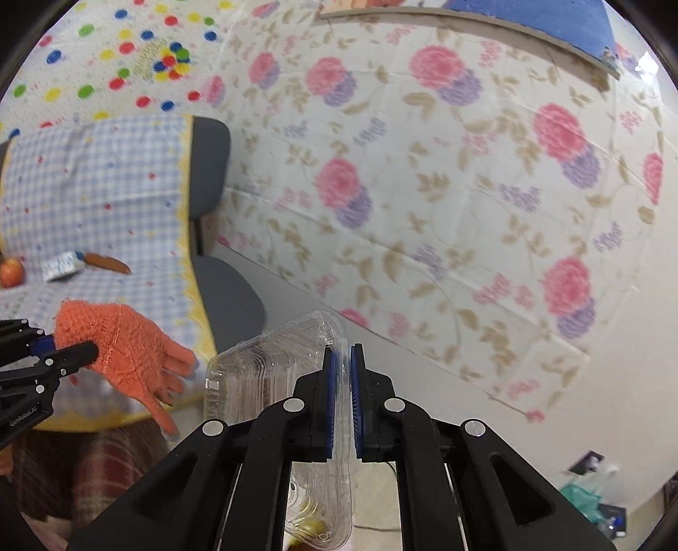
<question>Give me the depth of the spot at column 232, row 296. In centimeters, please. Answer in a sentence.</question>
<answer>The distance between the lens and the spot at column 232, row 296 is 44 cm.</answer>
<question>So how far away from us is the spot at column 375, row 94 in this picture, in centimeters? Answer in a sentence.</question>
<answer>In camera coordinates, the spot at column 375, row 94 has a depth of 42 cm.</answer>
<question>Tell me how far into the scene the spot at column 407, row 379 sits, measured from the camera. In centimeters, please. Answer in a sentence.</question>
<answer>From the viewpoint of this photo, the spot at column 407, row 379 is 56 cm away.</answer>
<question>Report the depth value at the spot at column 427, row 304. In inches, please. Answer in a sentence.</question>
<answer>Measured from the camera, the spot at column 427, row 304 is 19 in away.</answer>
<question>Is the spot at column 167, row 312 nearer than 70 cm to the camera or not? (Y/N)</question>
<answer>Y.</answer>
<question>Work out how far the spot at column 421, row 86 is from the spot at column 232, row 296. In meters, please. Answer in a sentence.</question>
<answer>Measured point to point, the spot at column 421, row 86 and the spot at column 232, row 296 are 0.53 m apart.</answer>
